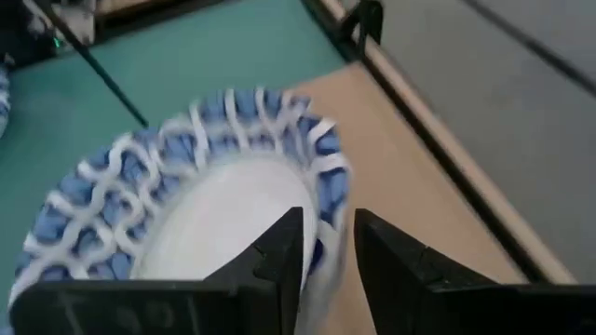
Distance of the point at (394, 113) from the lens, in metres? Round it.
0.25 m

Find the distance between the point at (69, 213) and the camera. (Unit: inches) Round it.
6 in

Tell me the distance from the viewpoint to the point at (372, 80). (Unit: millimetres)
276 mm

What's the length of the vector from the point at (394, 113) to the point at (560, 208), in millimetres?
1241 mm

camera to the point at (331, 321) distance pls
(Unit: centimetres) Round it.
18 cm

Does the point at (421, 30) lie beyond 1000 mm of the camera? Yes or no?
yes

